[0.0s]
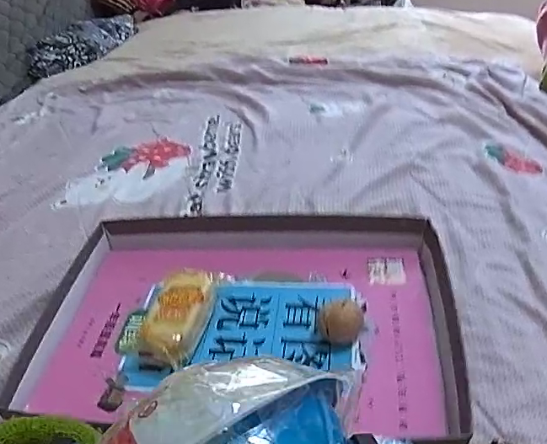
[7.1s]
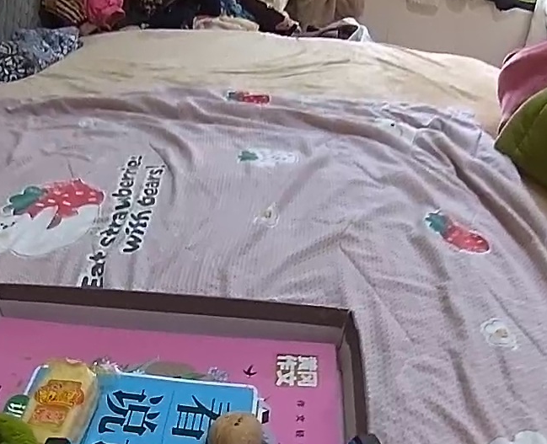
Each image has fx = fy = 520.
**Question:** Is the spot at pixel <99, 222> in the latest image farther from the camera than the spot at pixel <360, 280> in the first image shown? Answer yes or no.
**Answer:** Yes.

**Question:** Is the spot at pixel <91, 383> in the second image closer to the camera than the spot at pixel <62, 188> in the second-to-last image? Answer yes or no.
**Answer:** Yes.

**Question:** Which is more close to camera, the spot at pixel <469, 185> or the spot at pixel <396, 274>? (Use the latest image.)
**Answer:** spot at pixel <396, 274>

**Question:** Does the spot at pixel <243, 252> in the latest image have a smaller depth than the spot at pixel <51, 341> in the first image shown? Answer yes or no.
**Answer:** No.

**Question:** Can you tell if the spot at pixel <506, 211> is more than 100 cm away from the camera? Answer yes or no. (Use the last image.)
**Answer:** No.

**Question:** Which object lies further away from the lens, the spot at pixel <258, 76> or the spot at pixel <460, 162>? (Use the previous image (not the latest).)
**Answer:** spot at pixel <258, 76>

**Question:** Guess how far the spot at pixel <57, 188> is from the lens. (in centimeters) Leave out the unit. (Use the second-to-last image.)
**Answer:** 59.0

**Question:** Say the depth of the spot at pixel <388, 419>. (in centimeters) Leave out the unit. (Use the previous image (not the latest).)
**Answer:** 29.6

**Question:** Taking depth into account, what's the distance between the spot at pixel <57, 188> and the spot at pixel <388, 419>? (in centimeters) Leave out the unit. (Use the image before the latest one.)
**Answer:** 47.3

